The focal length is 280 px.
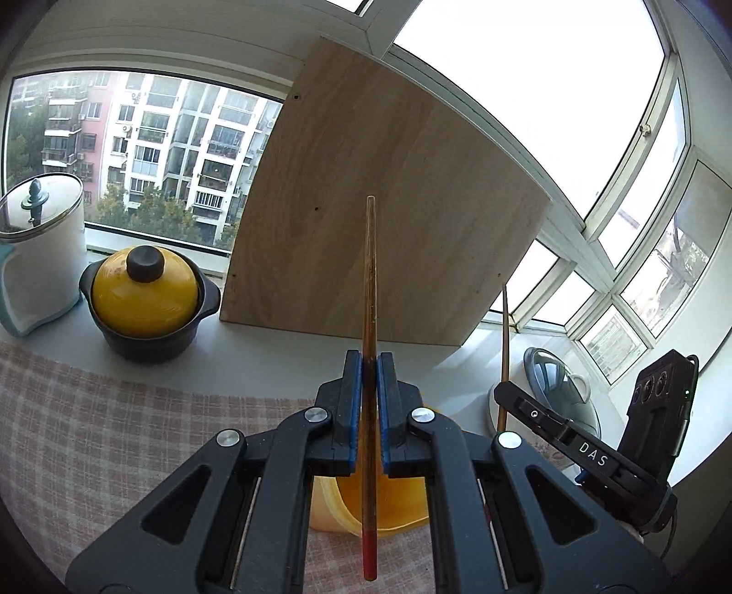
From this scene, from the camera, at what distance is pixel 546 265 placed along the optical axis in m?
0.830

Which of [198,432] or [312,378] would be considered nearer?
[198,432]

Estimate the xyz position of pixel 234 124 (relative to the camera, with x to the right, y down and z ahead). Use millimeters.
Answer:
(-196, -244, 334)

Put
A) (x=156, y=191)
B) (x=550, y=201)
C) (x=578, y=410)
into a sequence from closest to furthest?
(x=156, y=191) < (x=578, y=410) < (x=550, y=201)

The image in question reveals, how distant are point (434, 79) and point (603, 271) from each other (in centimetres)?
110.5

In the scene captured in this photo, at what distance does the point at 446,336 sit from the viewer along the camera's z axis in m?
0.615

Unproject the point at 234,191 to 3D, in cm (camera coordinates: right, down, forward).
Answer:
(-21.7, -16.1, 40.8)

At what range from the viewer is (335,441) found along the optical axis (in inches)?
2.75

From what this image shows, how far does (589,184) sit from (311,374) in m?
0.946

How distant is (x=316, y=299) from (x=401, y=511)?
31.8cm

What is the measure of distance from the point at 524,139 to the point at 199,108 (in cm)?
62.8

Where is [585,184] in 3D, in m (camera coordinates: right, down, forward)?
(0.683, -0.327, 0.637)

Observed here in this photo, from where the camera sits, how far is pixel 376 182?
13.82 inches

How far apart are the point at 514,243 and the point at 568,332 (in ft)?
4.014

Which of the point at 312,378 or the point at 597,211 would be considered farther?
the point at 597,211

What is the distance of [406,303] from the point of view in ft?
1.648

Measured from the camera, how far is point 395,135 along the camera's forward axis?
0.319 meters

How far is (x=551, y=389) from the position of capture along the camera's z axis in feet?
1.486

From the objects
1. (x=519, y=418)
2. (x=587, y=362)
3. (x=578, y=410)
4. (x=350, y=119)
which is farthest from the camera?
(x=587, y=362)

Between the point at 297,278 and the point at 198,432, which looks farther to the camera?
the point at 297,278

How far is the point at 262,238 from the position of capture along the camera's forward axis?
13.44 inches

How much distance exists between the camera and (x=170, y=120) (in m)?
0.288

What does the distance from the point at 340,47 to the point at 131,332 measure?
389 mm
